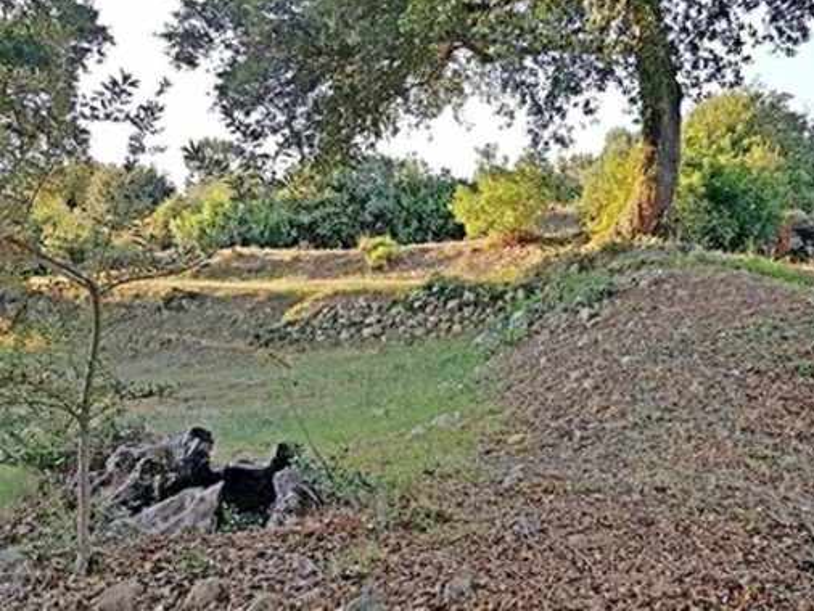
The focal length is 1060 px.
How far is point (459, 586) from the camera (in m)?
2.888
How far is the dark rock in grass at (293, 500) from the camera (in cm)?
410.9
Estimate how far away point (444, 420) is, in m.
6.234
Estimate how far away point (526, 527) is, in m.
3.551
